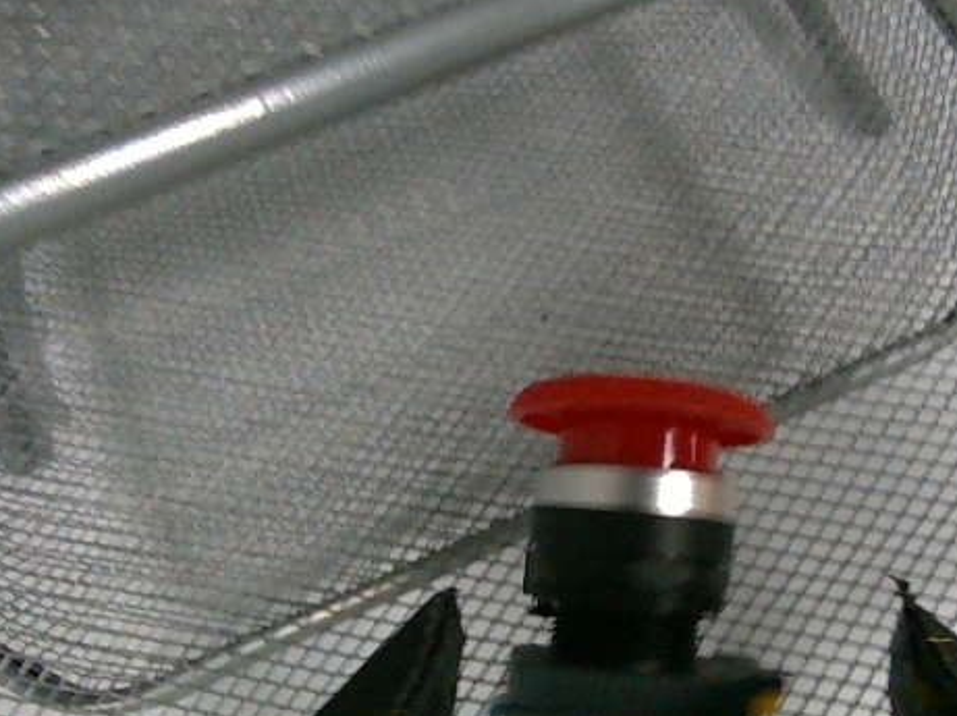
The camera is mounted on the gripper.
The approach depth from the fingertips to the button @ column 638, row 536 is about 0.012 m.
